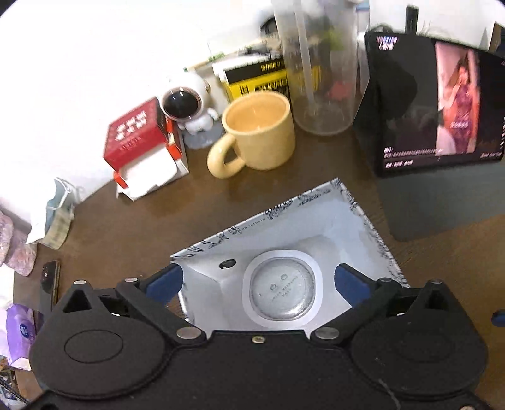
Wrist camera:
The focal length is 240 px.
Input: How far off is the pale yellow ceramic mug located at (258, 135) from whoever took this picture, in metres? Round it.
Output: I'd say 0.27 metres.
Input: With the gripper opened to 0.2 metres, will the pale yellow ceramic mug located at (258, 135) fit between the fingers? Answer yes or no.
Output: Yes.
